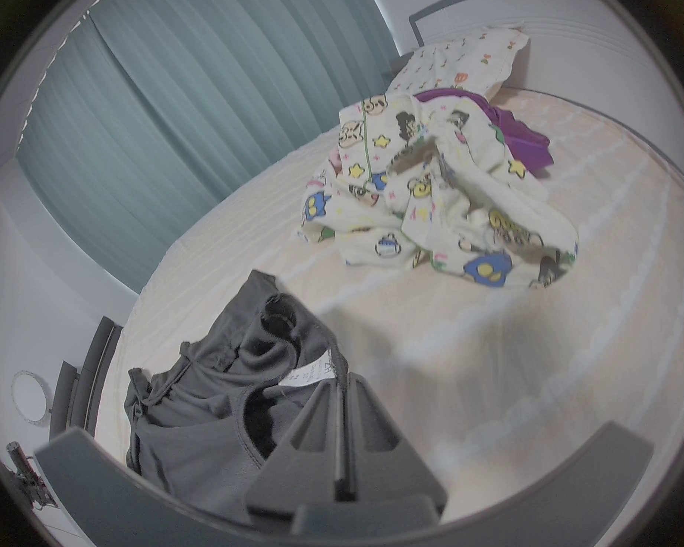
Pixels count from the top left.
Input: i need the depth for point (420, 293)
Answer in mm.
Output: That's 160mm.
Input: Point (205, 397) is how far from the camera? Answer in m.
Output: It's about 0.168m away.
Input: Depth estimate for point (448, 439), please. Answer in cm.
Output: About 8.9cm.
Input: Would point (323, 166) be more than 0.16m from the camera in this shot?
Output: Yes.
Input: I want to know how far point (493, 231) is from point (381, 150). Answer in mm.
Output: Roughly 167mm in a straight line.
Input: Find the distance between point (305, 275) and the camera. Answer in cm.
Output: I'd say 23.9cm.
